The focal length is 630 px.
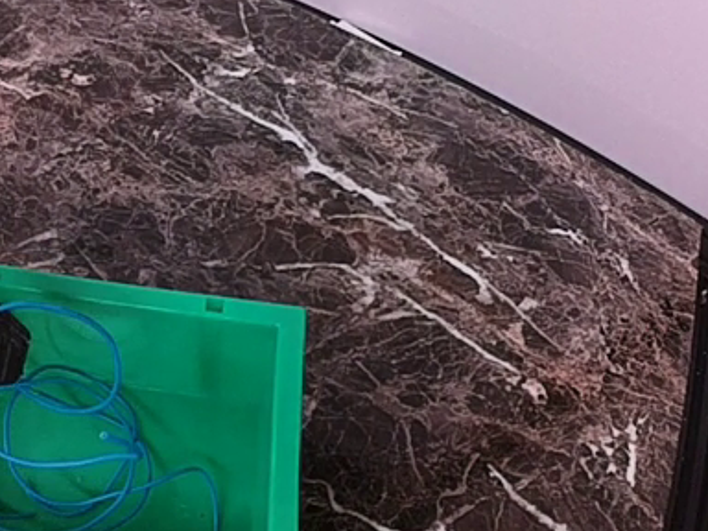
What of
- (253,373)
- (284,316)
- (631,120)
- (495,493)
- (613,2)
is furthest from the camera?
(631,120)

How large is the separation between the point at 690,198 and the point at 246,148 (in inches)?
14.63

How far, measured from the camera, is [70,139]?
358mm

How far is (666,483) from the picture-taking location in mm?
324

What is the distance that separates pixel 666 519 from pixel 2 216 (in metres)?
0.416

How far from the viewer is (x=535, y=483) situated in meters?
0.308

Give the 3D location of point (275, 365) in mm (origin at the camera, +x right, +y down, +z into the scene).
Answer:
(-29, 36, 227)

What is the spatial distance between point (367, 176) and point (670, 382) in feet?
0.775

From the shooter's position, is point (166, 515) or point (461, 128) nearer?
point (166, 515)

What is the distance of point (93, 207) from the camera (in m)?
0.336

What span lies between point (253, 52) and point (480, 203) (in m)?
0.195

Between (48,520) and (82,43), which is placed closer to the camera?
(48,520)

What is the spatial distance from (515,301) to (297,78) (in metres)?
0.214

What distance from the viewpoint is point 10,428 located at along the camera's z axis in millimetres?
258

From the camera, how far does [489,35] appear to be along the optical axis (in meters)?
0.470

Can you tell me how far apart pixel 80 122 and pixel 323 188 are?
16.1cm

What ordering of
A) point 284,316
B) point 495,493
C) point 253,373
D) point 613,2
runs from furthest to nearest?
point 613,2, point 495,493, point 253,373, point 284,316

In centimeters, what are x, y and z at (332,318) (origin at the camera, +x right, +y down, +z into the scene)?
(-1.1, 2.8, 33.6)

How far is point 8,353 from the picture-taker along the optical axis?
0.548ft

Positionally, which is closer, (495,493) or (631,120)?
(495,493)

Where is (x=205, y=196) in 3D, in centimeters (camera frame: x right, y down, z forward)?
(-8.6, -4.0, 35.8)

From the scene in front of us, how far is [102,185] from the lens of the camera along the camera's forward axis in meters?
0.345

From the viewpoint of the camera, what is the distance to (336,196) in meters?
0.381
